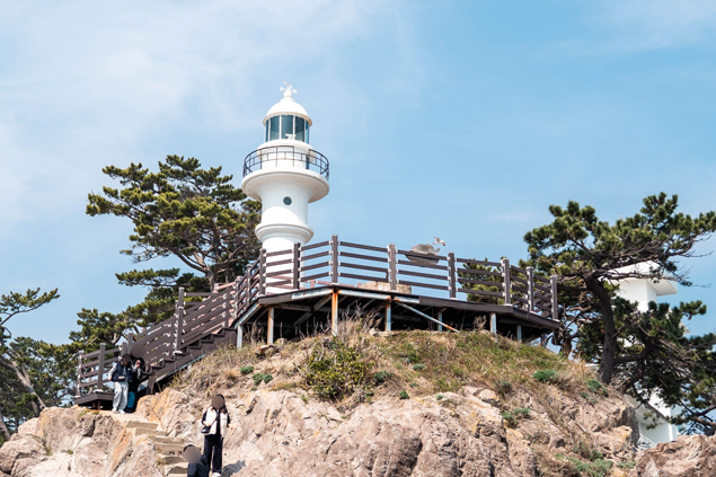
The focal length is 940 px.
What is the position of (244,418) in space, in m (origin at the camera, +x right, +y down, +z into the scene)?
(-2.28, 3.59, 18.73)

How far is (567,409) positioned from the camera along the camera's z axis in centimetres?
2003

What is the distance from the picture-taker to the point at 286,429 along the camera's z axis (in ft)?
57.9

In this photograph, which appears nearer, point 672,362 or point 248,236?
point 672,362

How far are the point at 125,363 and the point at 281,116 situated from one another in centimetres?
1140

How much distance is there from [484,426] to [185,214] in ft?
67.5

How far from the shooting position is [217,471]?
665 inches

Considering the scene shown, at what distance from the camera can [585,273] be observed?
23.8 m

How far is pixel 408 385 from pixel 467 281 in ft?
17.0

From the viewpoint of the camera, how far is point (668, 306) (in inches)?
990

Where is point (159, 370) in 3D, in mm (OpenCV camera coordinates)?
(-5418, 3602, 25418)

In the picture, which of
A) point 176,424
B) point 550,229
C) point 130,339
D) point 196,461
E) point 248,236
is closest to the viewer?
point 196,461

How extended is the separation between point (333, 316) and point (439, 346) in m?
2.47

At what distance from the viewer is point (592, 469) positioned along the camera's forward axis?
17.9 meters

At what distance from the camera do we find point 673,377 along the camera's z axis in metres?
25.0

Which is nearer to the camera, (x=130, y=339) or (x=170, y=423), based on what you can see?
(x=170, y=423)

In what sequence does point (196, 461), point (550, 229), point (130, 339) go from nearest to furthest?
1. point (196, 461)
2. point (550, 229)
3. point (130, 339)

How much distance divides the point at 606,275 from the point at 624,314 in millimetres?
1680

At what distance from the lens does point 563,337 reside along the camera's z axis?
84.1ft

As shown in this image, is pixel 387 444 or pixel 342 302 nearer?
pixel 387 444

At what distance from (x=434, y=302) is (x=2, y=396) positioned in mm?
24116

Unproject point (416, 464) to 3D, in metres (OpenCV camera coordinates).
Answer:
(0.96, 3.78, 16.04)

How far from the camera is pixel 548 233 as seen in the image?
24287 millimetres
